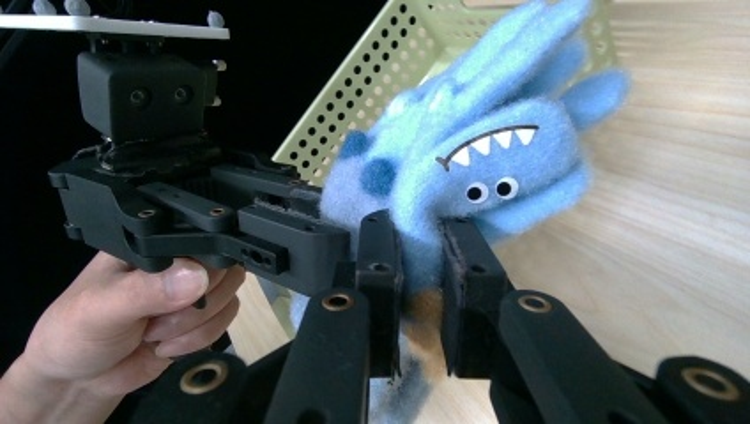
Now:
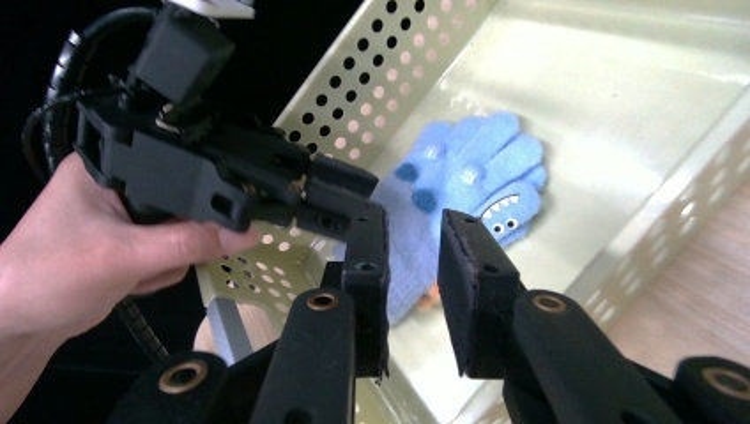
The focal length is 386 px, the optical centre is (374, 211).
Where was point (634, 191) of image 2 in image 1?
hidden
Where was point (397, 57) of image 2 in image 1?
[381, 77]
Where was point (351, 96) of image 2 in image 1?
[350, 104]
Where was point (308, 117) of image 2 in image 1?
[321, 119]
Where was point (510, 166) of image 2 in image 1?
[451, 141]
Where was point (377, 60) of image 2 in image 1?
[367, 81]
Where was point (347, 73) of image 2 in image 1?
[347, 88]
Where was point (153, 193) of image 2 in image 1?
moved
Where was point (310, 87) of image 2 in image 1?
[322, 98]
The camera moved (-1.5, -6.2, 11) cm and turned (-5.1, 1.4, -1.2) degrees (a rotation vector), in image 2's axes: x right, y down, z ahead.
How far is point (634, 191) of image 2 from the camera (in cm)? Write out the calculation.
Match in image 1: hidden, so can't triangulate
Depth by eye ≈ 17.9 cm
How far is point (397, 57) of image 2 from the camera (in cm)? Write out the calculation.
Match in image 1: (381, 77)
Lens distortion: small
Without the rotation = (381, 77) rotated by (5.1, -1.4, 1.2) degrees = (375, 37)
Parallax in x = 375 − 397 = -22 px
Pixels from centre = 375 − 374 = 1 px
Depth = (focal length × move right − pixels from centre × move ahead) ÷ parallax = (386 × (-1.5) − 1 × 11) ÷ (-22) = (-579 − 11) ÷ (-22) = -590 ÷ (-22) = 26.8 cm
